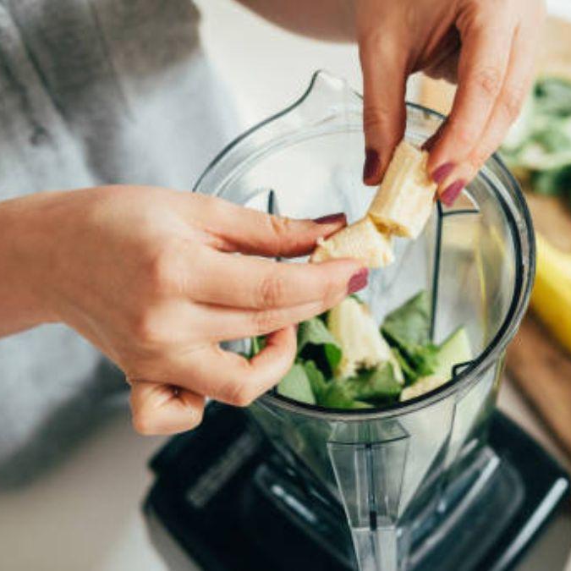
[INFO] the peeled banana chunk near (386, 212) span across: 0.029 m
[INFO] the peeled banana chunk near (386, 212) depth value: 0.600 m
